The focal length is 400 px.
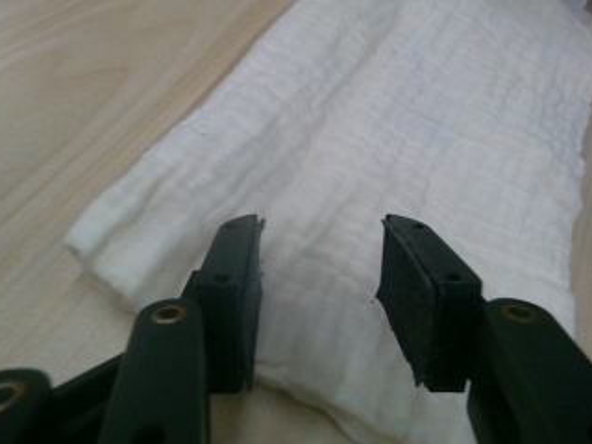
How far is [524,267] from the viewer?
141 mm

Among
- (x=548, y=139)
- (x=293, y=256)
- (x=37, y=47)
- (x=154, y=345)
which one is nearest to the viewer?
(x=154, y=345)

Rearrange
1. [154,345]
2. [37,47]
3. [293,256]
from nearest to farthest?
[154,345], [293,256], [37,47]

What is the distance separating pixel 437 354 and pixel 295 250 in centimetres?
4.5

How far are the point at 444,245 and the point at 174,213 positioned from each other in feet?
0.196

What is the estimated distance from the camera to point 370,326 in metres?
0.098

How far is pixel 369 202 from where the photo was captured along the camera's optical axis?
0.428 ft

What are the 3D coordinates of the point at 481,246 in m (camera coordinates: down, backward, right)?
(0.009, -0.141, 0.065)

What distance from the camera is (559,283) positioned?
141 mm

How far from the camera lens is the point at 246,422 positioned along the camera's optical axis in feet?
0.341

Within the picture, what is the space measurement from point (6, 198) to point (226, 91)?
75 millimetres

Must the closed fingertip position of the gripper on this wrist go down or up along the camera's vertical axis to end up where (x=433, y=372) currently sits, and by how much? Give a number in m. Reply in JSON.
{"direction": "down", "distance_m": 0.020}

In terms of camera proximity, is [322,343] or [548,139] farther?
[548,139]

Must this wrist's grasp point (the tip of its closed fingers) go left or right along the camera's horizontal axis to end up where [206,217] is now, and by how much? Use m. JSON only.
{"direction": "left", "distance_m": 0.028}

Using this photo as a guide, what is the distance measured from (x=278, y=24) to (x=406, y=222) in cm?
11.1

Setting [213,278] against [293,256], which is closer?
[213,278]

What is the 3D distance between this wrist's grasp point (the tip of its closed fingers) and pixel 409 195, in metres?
0.049

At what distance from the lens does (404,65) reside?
17.7 cm

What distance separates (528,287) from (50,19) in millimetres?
195

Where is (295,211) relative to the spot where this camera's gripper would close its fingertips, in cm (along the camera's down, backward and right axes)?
(-1.1, -1.2, -0.6)

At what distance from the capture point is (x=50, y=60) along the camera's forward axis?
13.9cm

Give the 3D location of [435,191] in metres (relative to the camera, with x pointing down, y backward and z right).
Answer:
(-0.011, -0.149, 0.051)

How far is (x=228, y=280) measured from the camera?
73mm

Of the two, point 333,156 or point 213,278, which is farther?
point 333,156

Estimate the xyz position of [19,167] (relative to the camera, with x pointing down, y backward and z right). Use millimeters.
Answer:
(-16, -118, -83)

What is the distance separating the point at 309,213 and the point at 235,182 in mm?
29

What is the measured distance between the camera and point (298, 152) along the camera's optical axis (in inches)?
5.38
